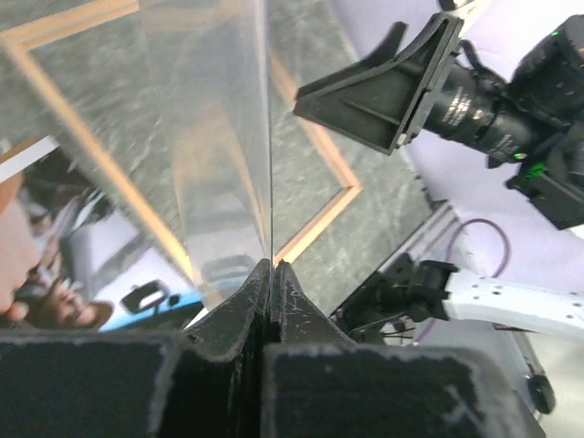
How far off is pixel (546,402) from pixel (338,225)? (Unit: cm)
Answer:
70.6 cm
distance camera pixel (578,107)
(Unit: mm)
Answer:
291 mm
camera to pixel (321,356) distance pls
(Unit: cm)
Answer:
3.3 cm
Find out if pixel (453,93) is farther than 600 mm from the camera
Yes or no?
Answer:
no
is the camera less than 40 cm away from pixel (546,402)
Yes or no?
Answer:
no
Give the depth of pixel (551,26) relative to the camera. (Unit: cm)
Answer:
58.4 cm
